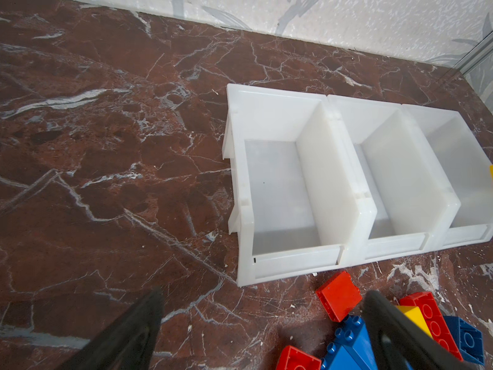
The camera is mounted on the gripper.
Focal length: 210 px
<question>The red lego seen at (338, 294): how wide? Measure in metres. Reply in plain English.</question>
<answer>Roughly 0.042 metres.</answer>
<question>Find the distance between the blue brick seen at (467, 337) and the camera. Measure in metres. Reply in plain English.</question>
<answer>About 0.240 metres.</answer>
